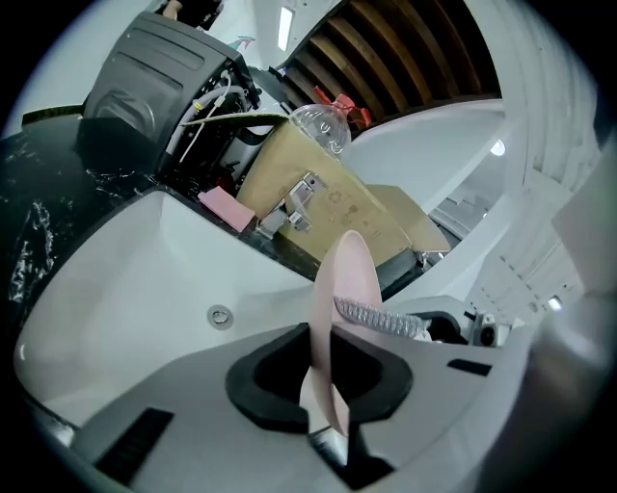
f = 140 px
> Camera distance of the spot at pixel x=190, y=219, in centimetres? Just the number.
22.3
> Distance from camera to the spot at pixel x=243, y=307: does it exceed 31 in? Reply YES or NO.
NO
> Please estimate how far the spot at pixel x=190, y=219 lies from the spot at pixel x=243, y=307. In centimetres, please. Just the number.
22.9
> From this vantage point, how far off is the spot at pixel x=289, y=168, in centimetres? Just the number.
30.2
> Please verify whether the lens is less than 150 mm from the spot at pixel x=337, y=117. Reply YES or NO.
NO
